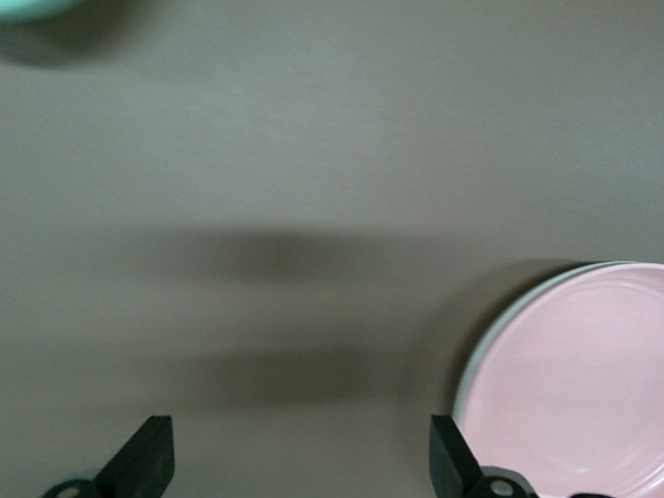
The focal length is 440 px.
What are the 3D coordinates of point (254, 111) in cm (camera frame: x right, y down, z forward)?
(-4.3, -7.6, 24.4)

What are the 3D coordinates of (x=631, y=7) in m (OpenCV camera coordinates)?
(0.179, -0.144, 0.264)

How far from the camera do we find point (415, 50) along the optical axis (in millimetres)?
251

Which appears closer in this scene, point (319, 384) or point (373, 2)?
point (373, 2)

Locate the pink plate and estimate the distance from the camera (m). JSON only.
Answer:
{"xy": [586, 381], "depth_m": 0.296}

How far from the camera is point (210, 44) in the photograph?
235 millimetres

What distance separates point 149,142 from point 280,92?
0.077m

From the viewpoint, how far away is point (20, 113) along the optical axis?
0.748ft

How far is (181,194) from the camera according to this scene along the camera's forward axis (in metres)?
0.246

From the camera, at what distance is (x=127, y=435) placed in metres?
0.263

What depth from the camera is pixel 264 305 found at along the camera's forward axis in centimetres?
26.2

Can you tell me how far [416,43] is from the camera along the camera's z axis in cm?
25.0

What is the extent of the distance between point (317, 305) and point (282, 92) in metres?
0.125

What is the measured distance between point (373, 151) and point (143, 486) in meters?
0.198

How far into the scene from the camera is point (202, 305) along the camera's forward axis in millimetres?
257

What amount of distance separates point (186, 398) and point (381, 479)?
14.1 cm

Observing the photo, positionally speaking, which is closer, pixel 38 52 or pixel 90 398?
pixel 38 52
